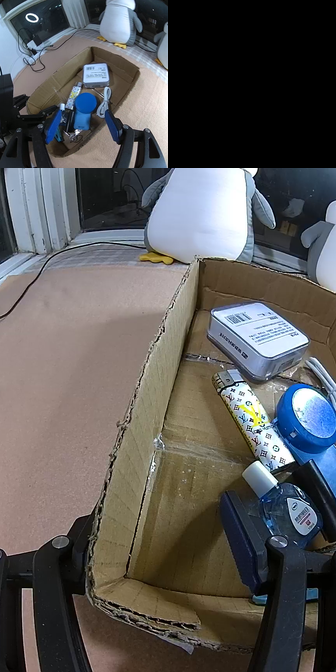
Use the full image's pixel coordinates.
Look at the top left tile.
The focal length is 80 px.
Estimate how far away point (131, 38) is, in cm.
24.3
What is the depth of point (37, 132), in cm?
6.2
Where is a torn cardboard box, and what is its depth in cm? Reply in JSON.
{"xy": [125, 62], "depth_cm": 17.1}
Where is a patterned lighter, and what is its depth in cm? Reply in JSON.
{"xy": [74, 95], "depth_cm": 20.6}
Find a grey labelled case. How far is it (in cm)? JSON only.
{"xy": [96, 75], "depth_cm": 20.1}
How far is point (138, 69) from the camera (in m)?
0.15
